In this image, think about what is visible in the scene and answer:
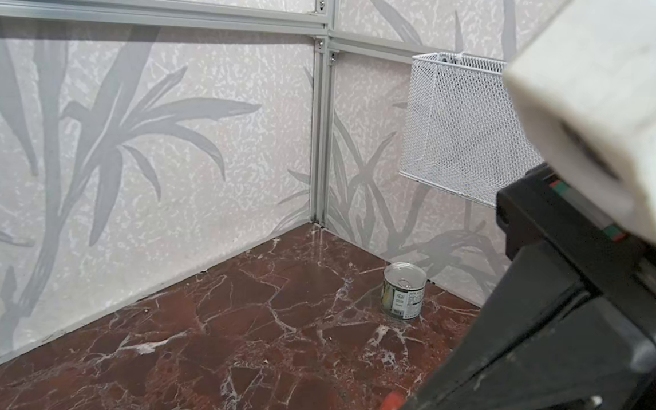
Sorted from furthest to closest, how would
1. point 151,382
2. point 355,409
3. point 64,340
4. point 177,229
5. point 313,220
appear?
point 313,220 → point 177,229 → point 64,340 → point 151,382 → point 355,409

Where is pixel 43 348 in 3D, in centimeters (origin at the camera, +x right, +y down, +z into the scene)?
(-37.8, 18.4, 54.8)

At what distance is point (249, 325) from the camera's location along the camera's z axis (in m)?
0.60

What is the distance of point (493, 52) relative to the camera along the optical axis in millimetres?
640

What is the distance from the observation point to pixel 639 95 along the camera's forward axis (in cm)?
4.8

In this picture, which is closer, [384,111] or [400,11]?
[400,11]

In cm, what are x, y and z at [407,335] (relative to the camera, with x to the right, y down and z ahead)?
(13.1, 19.9, 59.5)

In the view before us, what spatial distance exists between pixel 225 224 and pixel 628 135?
78.3 cm

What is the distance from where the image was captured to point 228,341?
1.874ft

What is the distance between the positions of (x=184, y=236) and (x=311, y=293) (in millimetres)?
251

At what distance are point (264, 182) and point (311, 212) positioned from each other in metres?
0.16

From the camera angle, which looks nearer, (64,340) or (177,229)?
(64,340)

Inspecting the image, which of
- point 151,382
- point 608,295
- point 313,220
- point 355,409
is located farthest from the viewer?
point 313,220

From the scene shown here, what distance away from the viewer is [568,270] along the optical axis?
10.7 cm

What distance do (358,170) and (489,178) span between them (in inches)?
12.57

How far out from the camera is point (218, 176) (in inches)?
29.72

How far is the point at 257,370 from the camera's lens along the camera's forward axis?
52.6cm

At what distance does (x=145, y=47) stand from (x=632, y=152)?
2.164 ft

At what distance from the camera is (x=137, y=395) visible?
0.48 meters

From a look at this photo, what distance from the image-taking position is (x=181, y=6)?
0.59 meters

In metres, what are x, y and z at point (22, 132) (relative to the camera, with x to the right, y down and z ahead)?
(-0.364, -0.076, 0.528)

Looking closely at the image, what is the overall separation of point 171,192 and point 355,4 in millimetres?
473
